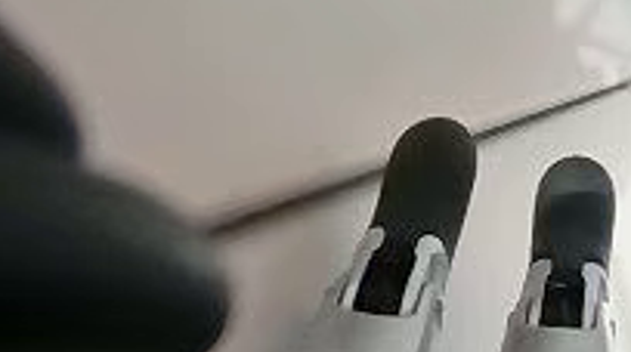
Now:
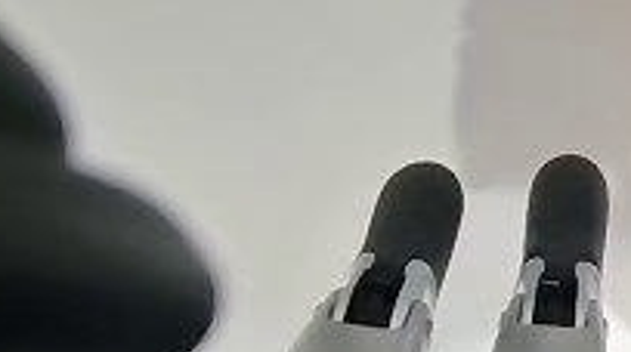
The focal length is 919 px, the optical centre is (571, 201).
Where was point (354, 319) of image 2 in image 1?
on the gripper
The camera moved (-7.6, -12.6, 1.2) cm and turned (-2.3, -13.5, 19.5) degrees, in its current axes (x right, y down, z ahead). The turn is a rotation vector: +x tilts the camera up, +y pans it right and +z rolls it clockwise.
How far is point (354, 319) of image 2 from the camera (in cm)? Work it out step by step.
Same point in image 1: it moves with the camera, so can't triangulate
Depth by eye ~ 11.0 cm
